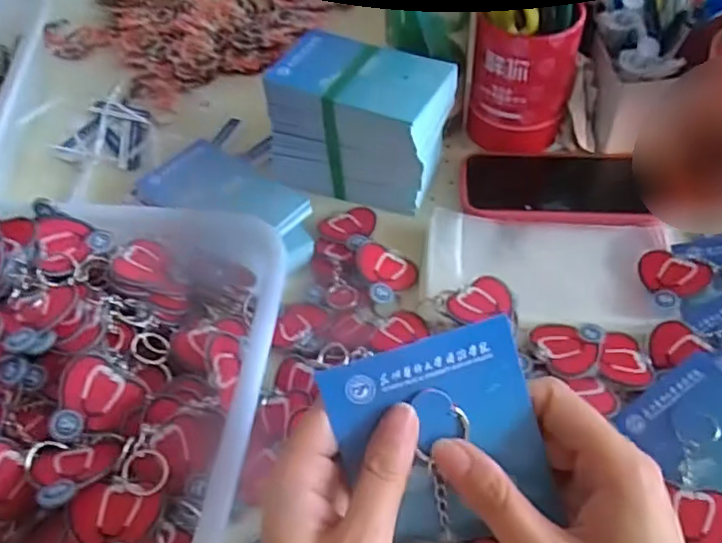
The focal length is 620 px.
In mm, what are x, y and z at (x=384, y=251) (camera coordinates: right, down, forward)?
(19, -17, 503)

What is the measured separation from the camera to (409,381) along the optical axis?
0.813ft

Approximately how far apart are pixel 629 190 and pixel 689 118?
8.3cm

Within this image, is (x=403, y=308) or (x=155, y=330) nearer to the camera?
(x=155, y=330)

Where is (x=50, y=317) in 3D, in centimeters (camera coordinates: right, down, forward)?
(-19.8, 3.0, 39.7)

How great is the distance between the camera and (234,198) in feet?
1.716

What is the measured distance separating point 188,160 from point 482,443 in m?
0.410

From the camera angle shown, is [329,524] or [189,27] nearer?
[329,524]

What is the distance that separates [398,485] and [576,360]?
23.4cm

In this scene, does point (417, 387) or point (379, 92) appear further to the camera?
point (379, 92)

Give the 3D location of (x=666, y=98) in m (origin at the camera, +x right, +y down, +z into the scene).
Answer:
(0.259, -0.147, 0.528)

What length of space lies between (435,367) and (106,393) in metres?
0.235

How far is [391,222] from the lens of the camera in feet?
1.756

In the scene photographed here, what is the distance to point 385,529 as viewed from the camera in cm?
22.4

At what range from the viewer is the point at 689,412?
15.52 inches

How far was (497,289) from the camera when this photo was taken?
464 millimetres

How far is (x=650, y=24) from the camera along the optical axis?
0.537 meters

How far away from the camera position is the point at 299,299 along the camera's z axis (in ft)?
1.612

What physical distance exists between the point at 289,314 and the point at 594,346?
224 mm

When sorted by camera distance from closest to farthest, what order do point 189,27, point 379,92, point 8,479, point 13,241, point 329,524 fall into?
point 329,524 → point 8,479 → point 13,241 → point 379,92 → point 189,27

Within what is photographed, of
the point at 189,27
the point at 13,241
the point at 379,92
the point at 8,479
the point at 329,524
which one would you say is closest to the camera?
the point at 329,524

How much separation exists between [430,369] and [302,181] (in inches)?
13.64

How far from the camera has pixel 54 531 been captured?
0.344m
